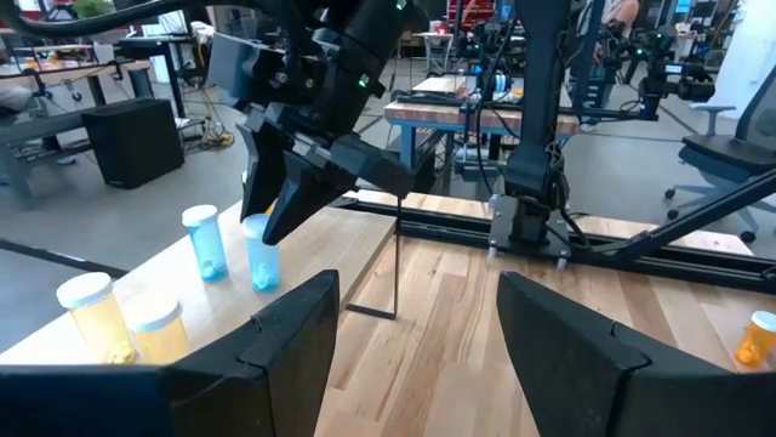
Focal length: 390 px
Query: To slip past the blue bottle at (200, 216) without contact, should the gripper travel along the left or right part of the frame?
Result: right
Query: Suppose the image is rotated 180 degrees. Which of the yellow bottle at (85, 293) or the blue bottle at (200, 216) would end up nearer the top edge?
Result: the yellow bottle
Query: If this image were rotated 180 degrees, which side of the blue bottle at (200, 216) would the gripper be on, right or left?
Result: left
